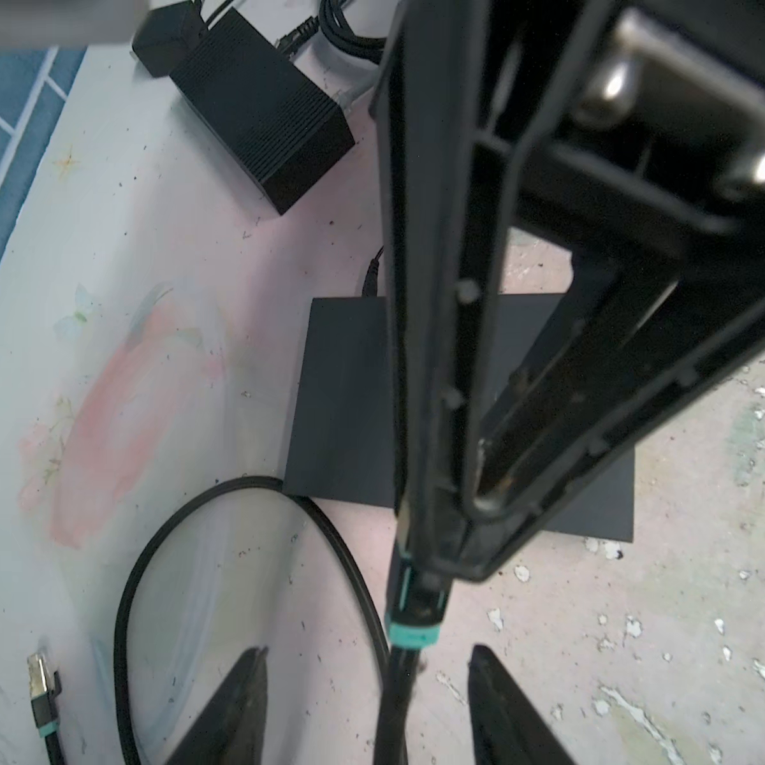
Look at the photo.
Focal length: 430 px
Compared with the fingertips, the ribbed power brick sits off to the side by 2.0 in to the left.
